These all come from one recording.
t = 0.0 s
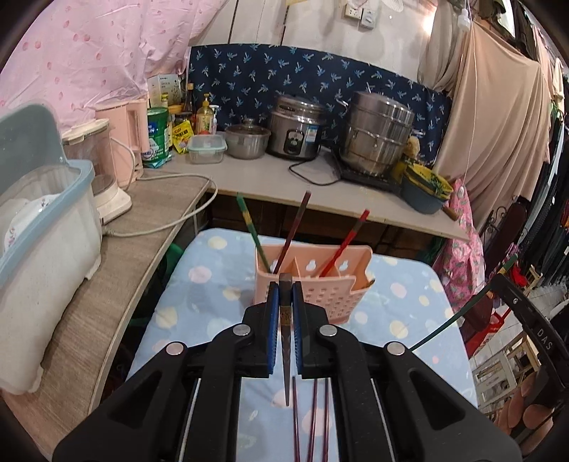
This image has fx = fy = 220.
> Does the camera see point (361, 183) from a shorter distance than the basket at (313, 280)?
nope
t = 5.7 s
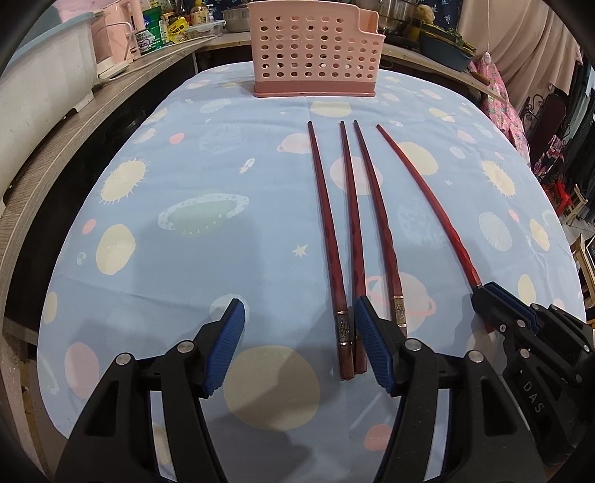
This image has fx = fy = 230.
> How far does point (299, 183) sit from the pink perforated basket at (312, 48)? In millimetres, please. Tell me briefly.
It comes to 204 mm.
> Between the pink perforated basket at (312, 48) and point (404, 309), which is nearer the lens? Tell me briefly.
That's point (404, 309).
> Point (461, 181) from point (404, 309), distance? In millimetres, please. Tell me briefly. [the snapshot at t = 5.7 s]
About 168 mm, straight-line.
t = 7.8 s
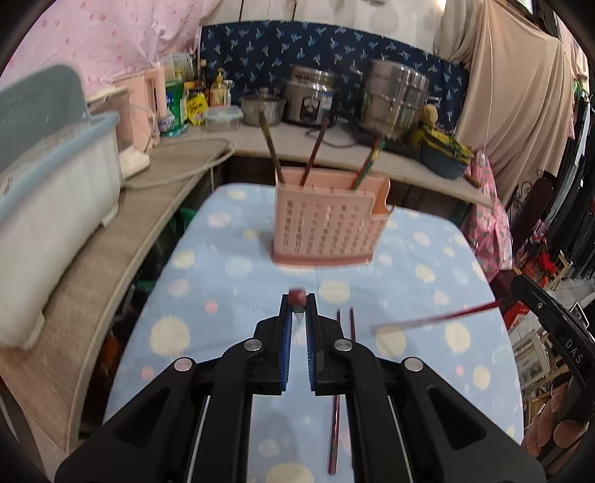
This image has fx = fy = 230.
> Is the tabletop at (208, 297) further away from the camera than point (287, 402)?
yep
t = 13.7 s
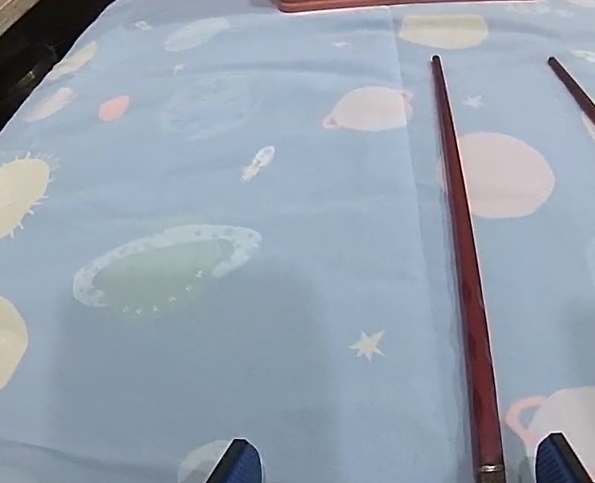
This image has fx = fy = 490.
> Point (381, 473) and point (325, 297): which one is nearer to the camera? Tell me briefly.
The nearer one is point (381, 473).
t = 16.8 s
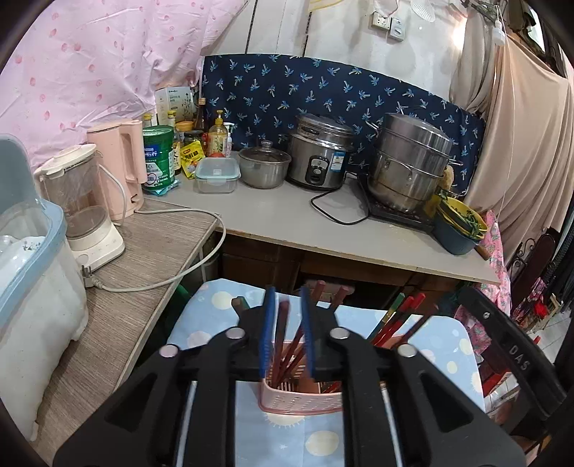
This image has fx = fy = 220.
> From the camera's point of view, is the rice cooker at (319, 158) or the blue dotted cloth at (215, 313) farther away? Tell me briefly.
The rice cooker, by depth.
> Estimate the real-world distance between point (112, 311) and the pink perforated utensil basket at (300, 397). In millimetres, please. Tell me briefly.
Approximately 320 mm.
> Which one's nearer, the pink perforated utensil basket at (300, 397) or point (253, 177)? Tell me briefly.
It's the pink perforated utensil basket at (300, 397).
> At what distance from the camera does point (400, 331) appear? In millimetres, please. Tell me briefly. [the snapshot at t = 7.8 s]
Point (400, 331) sits about 308 mm away.
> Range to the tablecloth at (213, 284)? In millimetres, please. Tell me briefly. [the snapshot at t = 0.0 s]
About 405 mm.
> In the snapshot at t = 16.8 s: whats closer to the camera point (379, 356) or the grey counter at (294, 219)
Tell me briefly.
Point (379, 356) is closer.
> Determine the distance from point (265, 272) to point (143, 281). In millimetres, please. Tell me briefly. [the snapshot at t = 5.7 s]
~90 mm
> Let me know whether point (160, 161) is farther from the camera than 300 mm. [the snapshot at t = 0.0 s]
yep
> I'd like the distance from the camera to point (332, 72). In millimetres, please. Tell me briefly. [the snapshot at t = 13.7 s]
Depth: 242 mm.
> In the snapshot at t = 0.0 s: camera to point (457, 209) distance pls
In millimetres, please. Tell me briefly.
Somewhere near 856 mm.
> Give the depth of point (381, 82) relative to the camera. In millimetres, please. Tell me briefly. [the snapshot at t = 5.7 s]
Looks like 332 mm.
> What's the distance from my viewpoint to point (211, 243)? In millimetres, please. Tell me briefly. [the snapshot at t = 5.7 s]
Its depth is about 151 mm.
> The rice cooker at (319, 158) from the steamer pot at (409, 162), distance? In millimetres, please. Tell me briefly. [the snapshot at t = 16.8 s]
Around 304 mm, point to point.
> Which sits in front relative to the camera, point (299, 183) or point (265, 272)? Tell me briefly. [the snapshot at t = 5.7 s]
Point (265, 272) is closer to the camera.
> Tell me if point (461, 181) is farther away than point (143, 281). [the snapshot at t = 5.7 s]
yep
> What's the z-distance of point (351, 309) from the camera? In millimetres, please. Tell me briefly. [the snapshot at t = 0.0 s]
Approximately 365 mm.
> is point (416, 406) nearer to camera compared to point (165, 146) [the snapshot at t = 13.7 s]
yep
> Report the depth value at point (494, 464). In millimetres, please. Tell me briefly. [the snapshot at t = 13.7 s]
Depth: 112 mm.
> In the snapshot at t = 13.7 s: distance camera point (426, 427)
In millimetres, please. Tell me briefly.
Its depth is about 125 mm.
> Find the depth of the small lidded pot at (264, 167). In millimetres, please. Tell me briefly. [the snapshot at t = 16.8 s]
I'd say 710 mm.
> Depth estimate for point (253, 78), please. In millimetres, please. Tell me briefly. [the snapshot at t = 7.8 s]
Approximately 959 mm.
